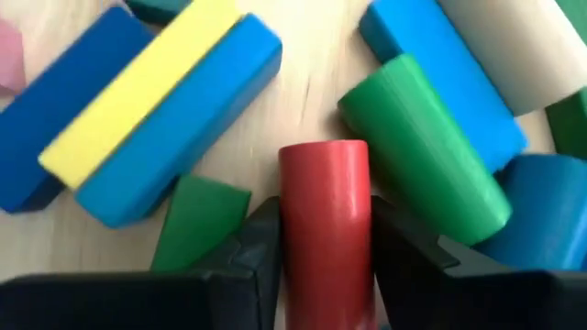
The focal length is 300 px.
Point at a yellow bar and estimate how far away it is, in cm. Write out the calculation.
Location: (86, 143)
Opposite edges: (124, 70), (158, 104)
Size in pixels = sqrt((158 - 124)^2 + (104 - 70)^2) = 48 px
Physical size: about 1.3 cm
Depth = focal length * physical size / size in pixels = 300 * 1.3 / 48 = 8.1 cm
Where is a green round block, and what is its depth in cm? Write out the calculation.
Location: (396, 115)
Opposite edges: (371, 76), (480, 240)
Size in pixels = sqrt((480 - 371)^2 + (240 - 76)^2) = 197 px
Physical size: about 6.1 cm
Depth = focal length * physical size / size in pixels = 300 * 6.1 / 197 = 9.3 cm
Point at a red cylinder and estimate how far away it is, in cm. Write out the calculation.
Location: (325, 166)
Opposite edges: (285, 237), (370, 234)
Size in pixels = sqrt((370 - 285)^2 + (237 - 234)^2) = 85 px
Physical size: about 2.5 cm
Depth = focal length * physical size / size in pixels = 300 * 2.5 / 85 = 8.8 cm
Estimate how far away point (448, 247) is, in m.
0.067
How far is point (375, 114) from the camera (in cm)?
9.6
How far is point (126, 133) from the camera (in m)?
0.083
